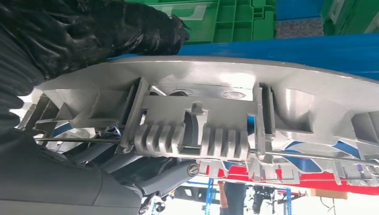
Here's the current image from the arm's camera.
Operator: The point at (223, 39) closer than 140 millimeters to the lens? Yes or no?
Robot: No
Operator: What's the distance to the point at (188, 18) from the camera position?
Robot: It's about 38.7 centimeters away.
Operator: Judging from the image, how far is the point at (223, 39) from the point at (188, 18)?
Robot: About 10.7 centimeters.
